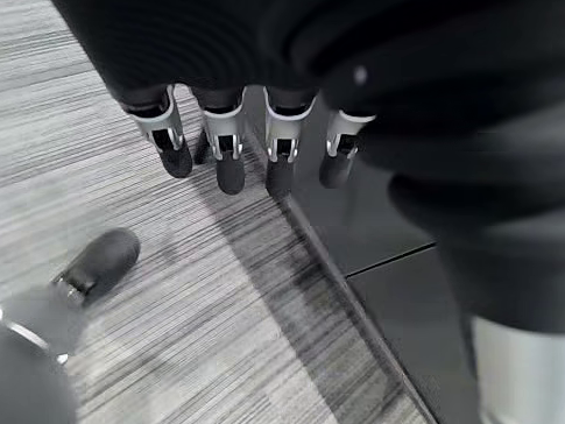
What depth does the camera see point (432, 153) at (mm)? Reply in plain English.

The z-distance from the camera to point (432, 153) is 73 mm.

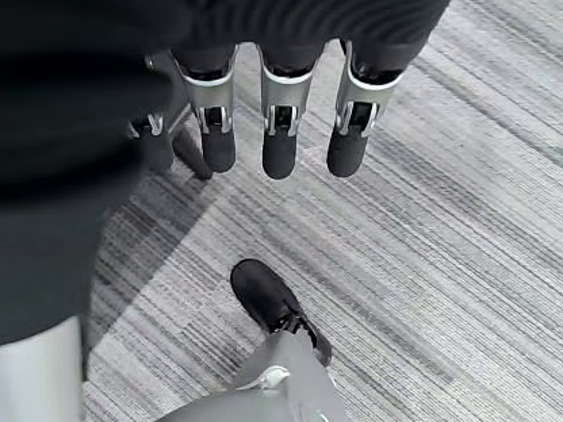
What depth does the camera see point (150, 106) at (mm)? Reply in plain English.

The z-distance from the camera to point (150, 106) is 67 mm.

